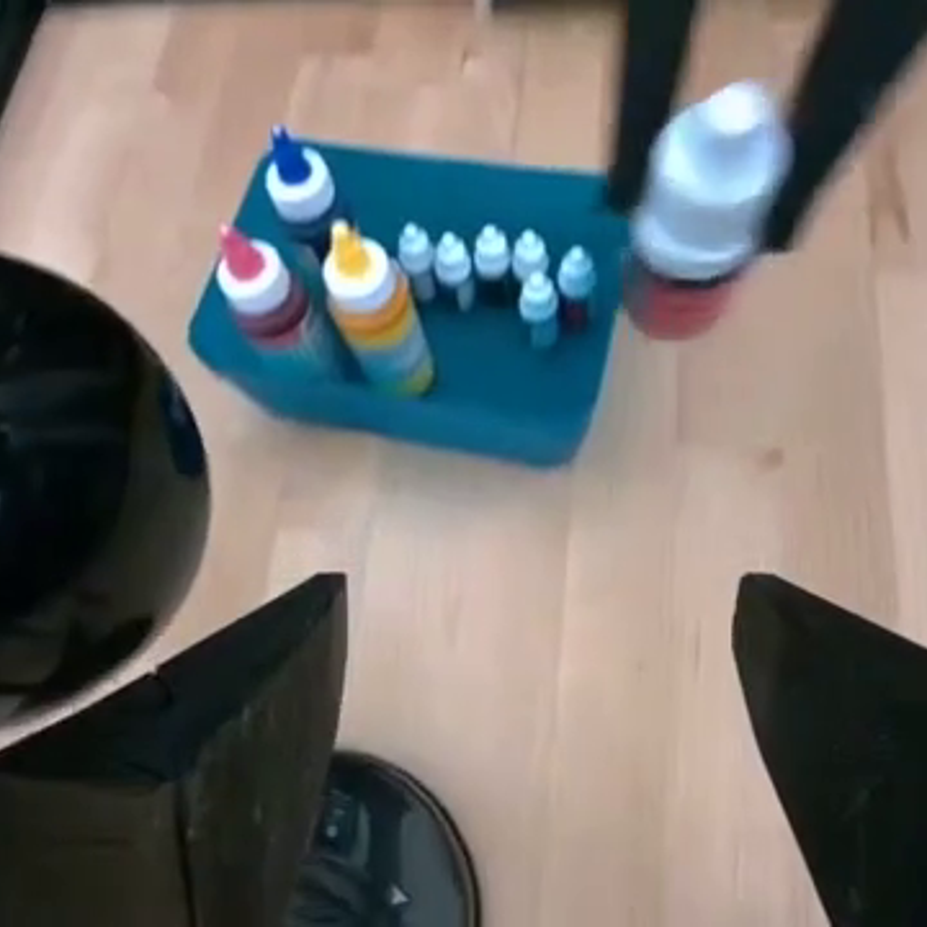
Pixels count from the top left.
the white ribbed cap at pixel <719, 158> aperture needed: 1.5 cm
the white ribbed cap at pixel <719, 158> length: 2.4 cm
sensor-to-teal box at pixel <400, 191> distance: 40.0 cm
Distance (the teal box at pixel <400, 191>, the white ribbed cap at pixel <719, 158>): 32.3 cm
